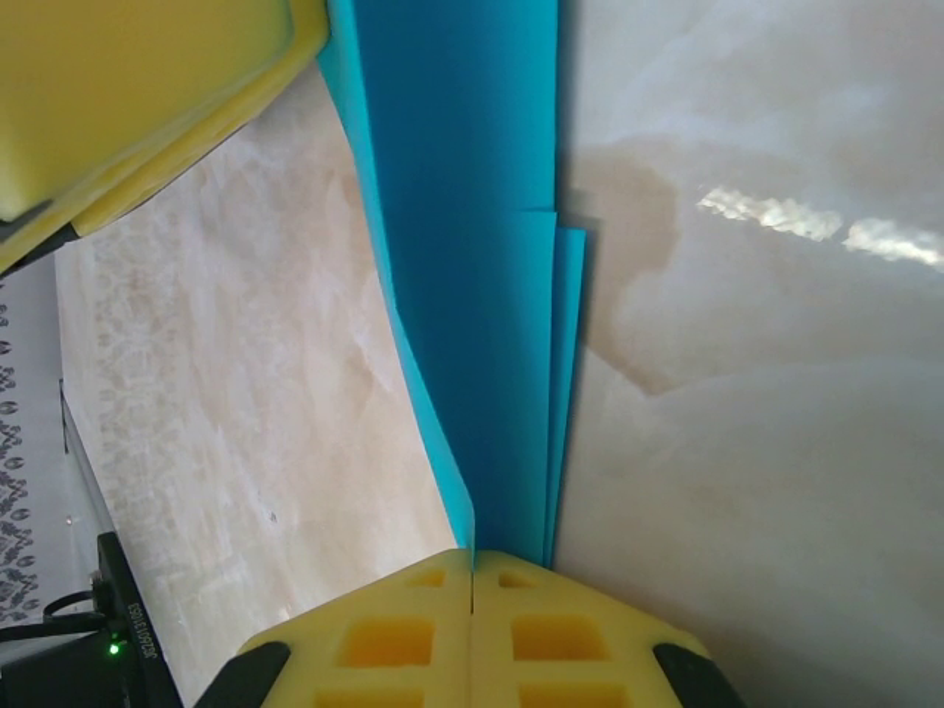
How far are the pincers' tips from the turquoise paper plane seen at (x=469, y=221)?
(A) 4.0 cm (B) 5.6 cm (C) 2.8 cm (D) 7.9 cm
B
